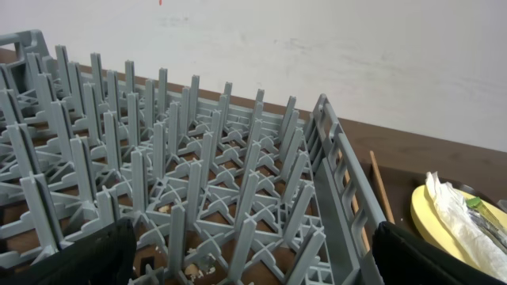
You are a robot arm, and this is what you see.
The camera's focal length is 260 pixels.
The gripper needs to line up with the dish rack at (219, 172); what side-to-side move does that take? Reply in plain English.
=> Close to 4.9 cm left.
How much distance separates the camera from the yellow plate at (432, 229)? Reply in plain English.
=> Estimated at 35.2 cm.
For the next grasp on the yellow plate, shift left or shift right? Reply in plain English.
=> Right.
What advance is still needed to bring the fingertips level with the dish rack? Reply in plain English.
=> Something like 22.3 cm.
